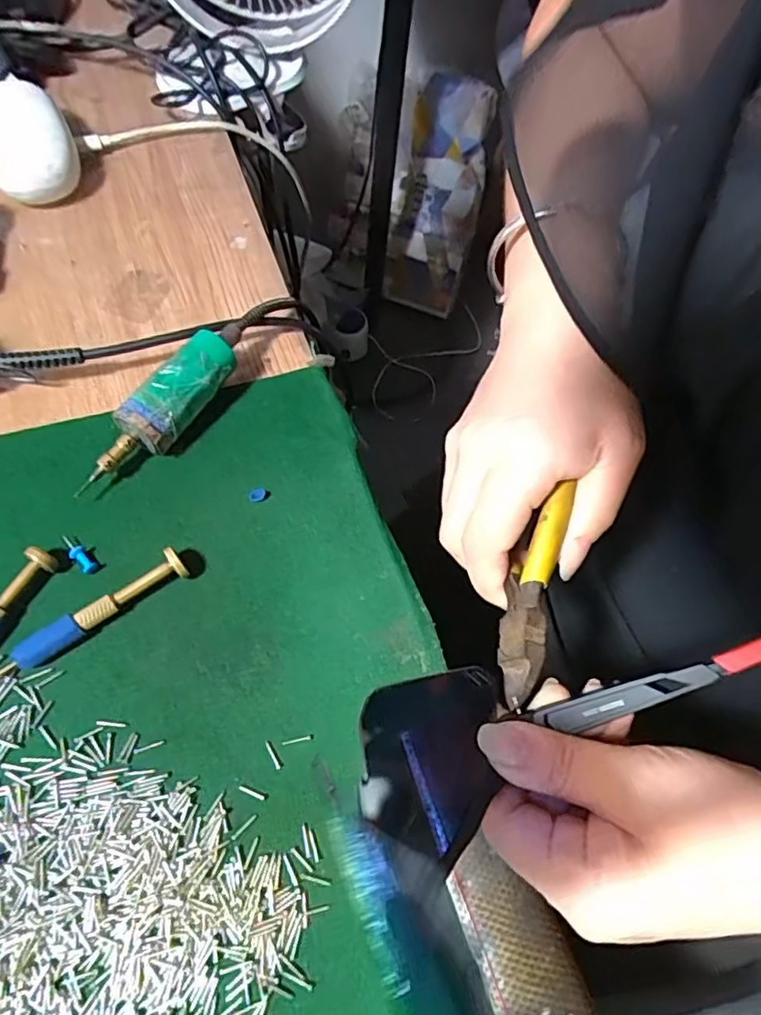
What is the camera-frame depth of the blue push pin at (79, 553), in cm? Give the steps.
Opposite edges: (63, 538), (97, 572)
Physical size parallel to the image plane ≈ 2.2 cm
Apparent size = √((97 - 63)² + (572 - 538)²) = 48 px
Focal length ≈ 580 px
Depth = focal length × physical size / apparent size = 580 × 2.2 / 48 = 26.6 cm
